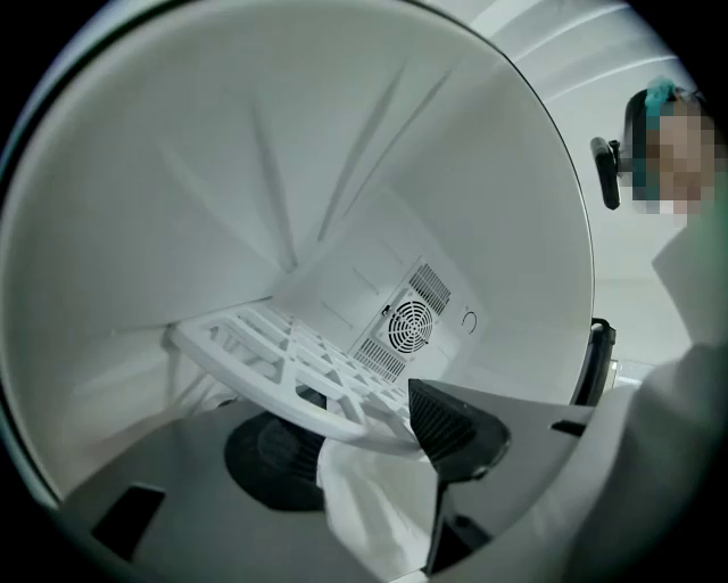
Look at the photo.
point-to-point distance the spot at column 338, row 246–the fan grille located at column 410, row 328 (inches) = 6.0
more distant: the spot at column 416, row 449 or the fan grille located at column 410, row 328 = fan grille located at column 410, row 328
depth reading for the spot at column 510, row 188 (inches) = 4.8
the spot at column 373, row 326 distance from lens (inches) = 9.0
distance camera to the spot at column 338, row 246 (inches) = 8.0
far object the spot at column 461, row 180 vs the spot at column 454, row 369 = spot at column 454, row 369
